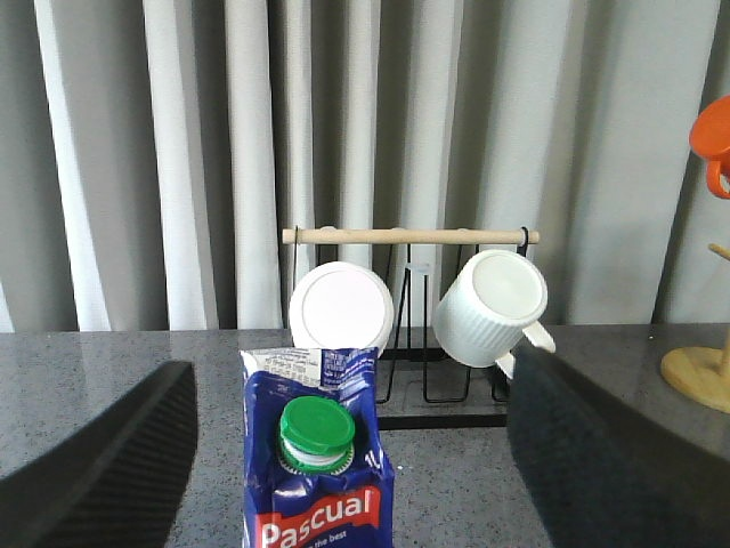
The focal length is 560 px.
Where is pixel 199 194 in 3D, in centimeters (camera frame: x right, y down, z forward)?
(-19.1, -6.2, 64.0)

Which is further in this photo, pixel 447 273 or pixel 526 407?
pixel 447 273

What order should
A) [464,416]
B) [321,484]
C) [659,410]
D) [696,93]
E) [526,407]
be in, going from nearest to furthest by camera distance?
[526,407], [321,484], [464,416], [659,410], [696,93]

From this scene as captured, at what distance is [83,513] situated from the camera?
6.9 centimetres

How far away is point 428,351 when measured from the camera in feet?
2.135

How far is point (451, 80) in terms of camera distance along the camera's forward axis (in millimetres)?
595

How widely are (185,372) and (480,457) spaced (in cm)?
44.7

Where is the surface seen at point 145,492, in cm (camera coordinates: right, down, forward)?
(-3.3, 3.7, 8.6)

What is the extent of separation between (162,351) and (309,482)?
1.612ft

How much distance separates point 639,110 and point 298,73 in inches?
15.52

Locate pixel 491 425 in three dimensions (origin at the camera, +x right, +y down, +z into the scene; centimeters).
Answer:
(12.0, 16.9, 53.7)

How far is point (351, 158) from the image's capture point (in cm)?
62.1

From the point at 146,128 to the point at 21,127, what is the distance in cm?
13.2

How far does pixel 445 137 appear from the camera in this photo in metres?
0.626

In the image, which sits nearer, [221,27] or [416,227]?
[221,27]

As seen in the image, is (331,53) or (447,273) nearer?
(331,53)

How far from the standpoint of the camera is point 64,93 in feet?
1.892

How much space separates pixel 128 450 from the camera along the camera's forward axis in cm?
8.0

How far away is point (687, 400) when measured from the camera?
59.9 centimetres

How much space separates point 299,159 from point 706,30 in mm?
466

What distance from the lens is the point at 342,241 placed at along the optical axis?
526 mm

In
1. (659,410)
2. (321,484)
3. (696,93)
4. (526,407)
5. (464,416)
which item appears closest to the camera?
(526,407)

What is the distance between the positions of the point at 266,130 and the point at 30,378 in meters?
0.362
